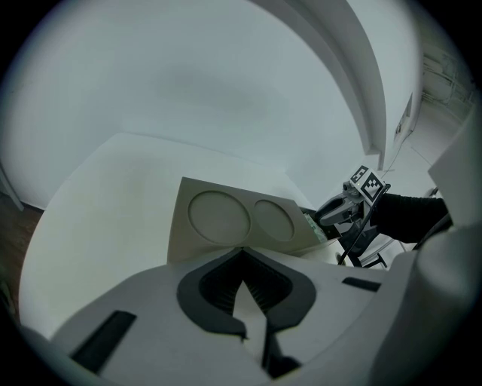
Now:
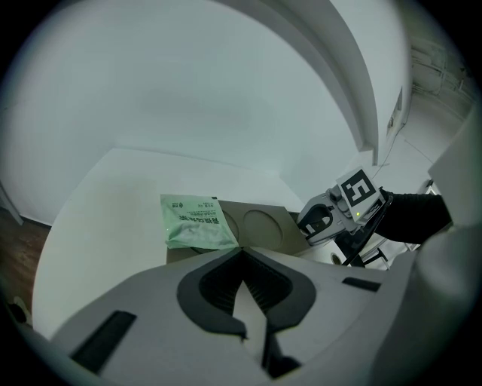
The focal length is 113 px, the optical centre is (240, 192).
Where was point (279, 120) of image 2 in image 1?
[290, 115]
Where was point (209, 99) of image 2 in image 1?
[221, 90]
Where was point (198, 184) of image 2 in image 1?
[206, 174]
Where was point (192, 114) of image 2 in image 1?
[202, 104]
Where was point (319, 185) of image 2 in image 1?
[325, 185]
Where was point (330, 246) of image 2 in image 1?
[334, 245]
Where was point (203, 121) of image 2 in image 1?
[213, 112]
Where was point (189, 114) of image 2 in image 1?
[199, 103]
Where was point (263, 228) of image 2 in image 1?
[274, 219]
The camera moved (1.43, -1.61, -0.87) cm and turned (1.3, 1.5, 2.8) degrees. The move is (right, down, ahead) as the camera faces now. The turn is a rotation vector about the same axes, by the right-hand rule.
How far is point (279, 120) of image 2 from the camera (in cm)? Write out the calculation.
Same point in image 1: (290, 115)
Lens distortion: too large to triangulate
Depth ≈ 43.3 cm
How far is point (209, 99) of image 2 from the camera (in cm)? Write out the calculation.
Same point in image 1: (221, 90)
Lens distortion: too large to triangulate
Depth ≈ 30.8 cm
